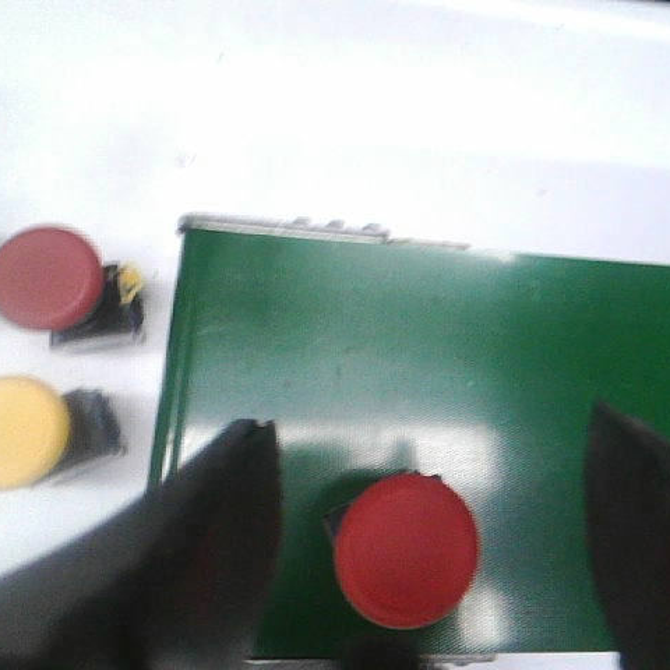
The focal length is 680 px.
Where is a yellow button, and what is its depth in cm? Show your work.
Pixel: (27, 415)
Endpoints: (27, 378), (27, 483)
Span in the image = 483 - 378 = 105 px
Physical span ~ 3.5 cm
Distance = focal length * physical span / span in the image = 680 * 3.5 / 105 = 22.7 cm
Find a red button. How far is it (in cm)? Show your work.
Pixel: (408, 550)
Endpoints: (353, 606), (461, 498)
Span in the image = sqrt((461 - 353)**2 + (606 - 498)**2) = 153 px
Physical span ~ 3.7 cm
Distance = focal length * physical span / span in the image = 680 * 3.7 / 153 = 16.4 cm
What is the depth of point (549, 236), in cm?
35.6
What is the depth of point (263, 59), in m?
0.35
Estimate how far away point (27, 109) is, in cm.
32.7
